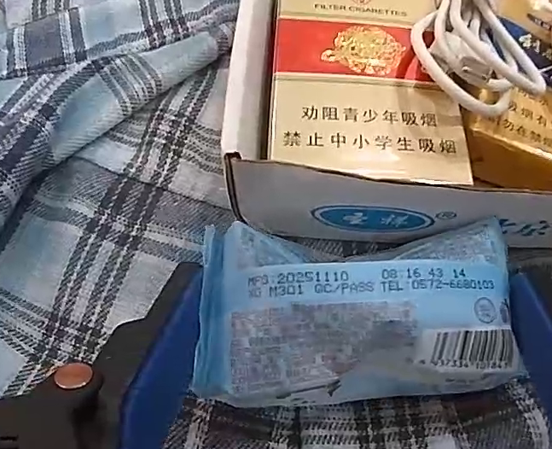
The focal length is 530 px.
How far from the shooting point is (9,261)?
0.143 m

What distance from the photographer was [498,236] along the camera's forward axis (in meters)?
0.119

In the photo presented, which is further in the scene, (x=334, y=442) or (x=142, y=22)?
(x=142, y=22)

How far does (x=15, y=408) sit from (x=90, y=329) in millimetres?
59

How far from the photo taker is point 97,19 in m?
0.186

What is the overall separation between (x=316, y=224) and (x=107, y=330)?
0.210ft

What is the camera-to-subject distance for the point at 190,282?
0.111 meters

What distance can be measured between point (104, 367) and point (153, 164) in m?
0.088

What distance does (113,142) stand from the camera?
16.5 centimetres

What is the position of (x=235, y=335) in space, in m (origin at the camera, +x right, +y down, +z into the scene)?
(-0.009, 0.024, 0.110)

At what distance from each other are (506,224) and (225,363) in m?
0.079

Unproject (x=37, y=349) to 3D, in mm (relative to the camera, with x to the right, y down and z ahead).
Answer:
(-66, 36, 133)

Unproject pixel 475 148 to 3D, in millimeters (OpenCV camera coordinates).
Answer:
(57, -21, 141)

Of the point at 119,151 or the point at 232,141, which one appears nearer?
the point at 232,141

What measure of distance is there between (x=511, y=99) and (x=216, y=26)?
109 millimetres

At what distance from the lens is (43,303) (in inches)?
5.47

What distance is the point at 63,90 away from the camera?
0.522 ft

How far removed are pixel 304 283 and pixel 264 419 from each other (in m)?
0.042

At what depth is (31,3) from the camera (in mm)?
188

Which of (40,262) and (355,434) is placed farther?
(40,262)

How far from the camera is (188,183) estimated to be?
0.159 metres

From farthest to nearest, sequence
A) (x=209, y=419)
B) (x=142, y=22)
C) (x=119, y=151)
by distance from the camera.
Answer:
(x=142, y=22) > (x=119, y=151) > (x=209, y=419)

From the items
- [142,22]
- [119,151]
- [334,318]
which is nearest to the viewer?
[334,318]
